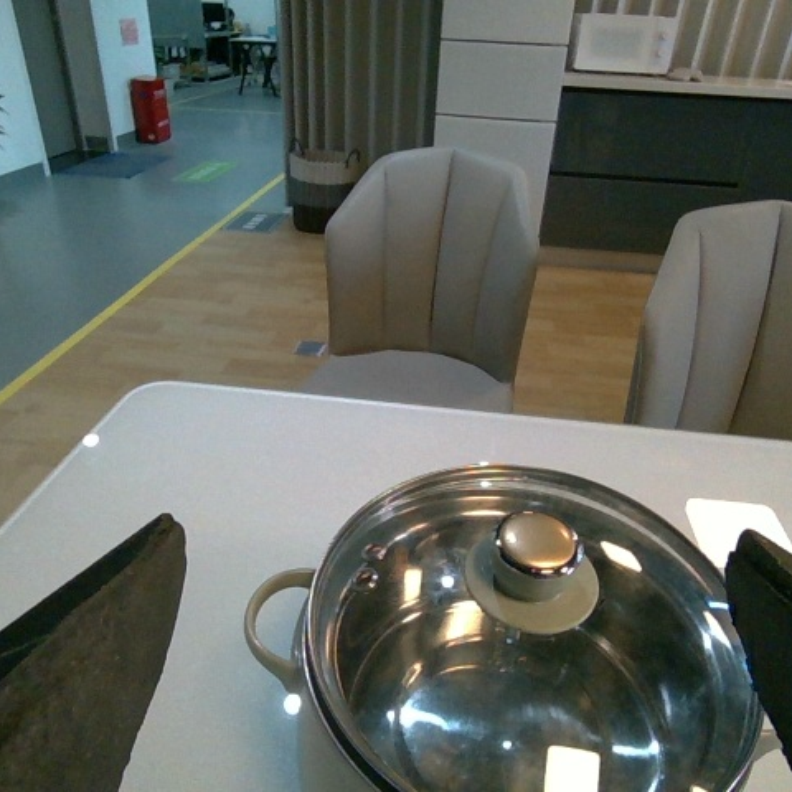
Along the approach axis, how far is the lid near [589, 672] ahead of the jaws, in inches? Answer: 7.6 inches
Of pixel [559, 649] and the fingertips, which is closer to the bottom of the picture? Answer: Pixel [559, 649]
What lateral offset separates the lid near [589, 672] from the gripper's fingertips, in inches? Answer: Right by 4.5 inches
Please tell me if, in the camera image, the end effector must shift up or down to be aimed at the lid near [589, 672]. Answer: Down
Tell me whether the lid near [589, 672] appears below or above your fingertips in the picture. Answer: Below
